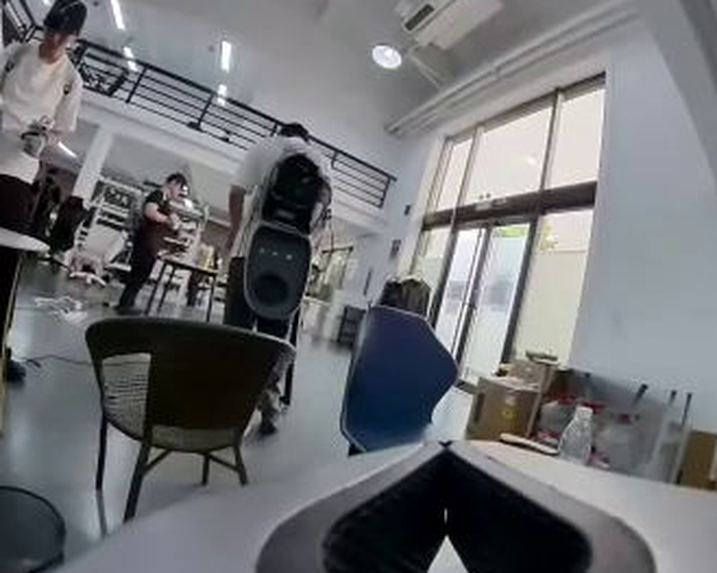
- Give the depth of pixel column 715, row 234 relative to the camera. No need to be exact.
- Roughly 1.5 metres from the viewpoint.
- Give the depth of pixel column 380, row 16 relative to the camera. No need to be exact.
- Roughly 4.8 metres from the viewpoint.
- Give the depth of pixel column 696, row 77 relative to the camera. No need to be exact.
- Roughly 0.9 metres from the viewpoint.
